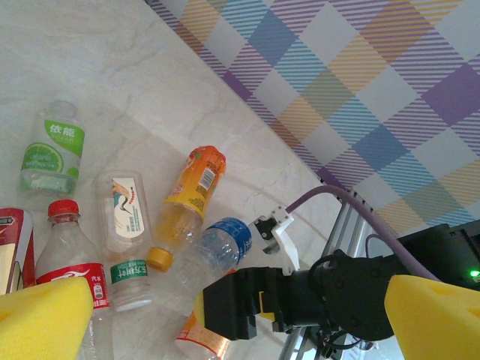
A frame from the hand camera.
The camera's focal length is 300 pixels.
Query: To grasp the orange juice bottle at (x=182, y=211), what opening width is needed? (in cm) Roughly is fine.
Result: I'd put it at 6 cm.
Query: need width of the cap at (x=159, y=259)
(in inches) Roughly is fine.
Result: I'd say 1 in.
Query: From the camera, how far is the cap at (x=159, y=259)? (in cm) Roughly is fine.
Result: I'd estimate 35 cm.
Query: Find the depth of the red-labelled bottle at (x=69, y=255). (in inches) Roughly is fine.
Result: Close to 12 in.
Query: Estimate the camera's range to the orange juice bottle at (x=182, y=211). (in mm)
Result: The camera is 395 mm from the orange juice bottle at (x=182, y=211).
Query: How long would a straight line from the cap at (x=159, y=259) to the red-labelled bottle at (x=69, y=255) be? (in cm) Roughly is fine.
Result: That's roughly 10 cm.
